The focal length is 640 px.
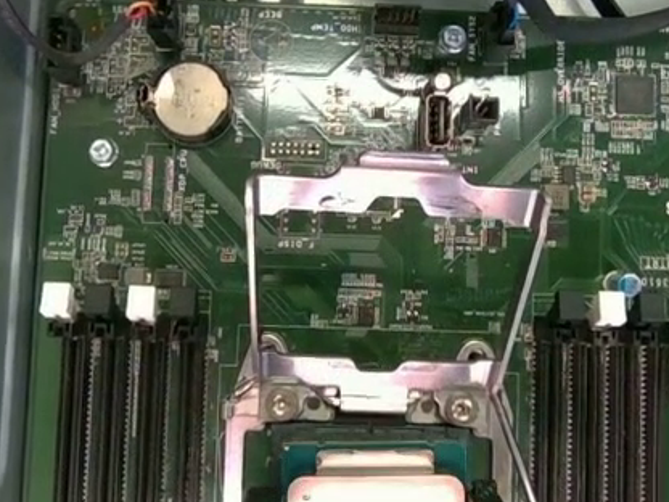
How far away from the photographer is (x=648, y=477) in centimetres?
16.5

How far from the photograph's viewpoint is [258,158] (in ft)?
0.57

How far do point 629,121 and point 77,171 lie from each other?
0.500ft

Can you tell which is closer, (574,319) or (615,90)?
(574,319)

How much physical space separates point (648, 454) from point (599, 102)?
0.10 m

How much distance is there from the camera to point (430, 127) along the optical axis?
6.54 inches

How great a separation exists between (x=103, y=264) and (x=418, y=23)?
0.11m

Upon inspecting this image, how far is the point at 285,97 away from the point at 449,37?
0.158ft

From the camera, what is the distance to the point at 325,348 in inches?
6.70

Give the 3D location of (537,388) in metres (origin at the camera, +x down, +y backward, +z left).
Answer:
(0.036, -0.169, -0.054)

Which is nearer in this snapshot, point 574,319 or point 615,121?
point 574,319

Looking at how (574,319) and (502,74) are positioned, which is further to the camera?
(502,74)

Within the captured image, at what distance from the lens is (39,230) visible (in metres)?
0.17

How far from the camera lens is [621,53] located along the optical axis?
0.585 ft

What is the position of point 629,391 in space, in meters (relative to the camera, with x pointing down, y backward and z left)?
(0.037, -0.167, -0.077)

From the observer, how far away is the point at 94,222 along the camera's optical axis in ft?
0.56

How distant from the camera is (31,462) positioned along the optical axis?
16.4 centimetres
